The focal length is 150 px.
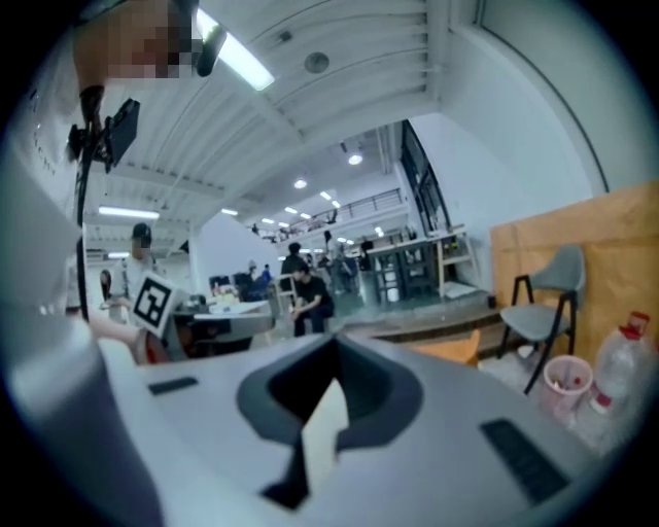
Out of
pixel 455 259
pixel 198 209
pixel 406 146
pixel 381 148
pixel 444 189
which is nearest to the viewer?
pixel 455 259

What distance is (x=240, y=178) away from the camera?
2.27m

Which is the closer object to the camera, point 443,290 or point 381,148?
point 443,290

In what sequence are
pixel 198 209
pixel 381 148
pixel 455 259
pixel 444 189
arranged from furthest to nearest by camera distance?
pixel 381 148 → pixel 198 209 → pixel 444 189 → pixel 455 259

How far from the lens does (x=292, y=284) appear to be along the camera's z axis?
7.954ft

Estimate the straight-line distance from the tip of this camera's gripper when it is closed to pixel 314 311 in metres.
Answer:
1.73

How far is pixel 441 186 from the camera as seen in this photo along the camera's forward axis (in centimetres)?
229.2

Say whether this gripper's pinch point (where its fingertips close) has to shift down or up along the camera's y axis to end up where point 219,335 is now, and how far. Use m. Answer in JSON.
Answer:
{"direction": "down", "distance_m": 0.030}

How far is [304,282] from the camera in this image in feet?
6.26

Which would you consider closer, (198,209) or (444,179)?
(444,179)

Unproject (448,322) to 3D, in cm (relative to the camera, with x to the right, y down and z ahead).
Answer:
(108.0, 59.6, 120.8)

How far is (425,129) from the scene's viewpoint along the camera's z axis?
1.95 m

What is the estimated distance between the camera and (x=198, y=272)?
302.1 cm

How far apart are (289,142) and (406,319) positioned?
2759 mm

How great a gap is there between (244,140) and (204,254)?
122.84 inches

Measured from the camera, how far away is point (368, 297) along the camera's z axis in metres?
2.57

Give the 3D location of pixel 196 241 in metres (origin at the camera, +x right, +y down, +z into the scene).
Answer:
(-3.413, -0.450, 3.113)

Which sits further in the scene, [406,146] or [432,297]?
[406,146]

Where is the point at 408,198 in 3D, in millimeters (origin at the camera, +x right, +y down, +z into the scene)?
(3037, -2495, 5725)

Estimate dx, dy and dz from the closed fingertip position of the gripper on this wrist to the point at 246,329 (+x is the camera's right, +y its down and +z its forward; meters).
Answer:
(-0.091, 0.027, 0.047)

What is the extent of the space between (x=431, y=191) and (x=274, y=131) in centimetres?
402.5

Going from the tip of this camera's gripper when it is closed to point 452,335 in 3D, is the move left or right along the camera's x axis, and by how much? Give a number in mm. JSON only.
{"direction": "right", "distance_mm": 1089}

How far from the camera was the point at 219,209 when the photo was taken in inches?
106.61

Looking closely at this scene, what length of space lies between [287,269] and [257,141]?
196.6 centimetres

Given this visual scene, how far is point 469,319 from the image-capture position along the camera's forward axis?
1107 mm

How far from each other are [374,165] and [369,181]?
814 mm

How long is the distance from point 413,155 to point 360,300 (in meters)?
5.13
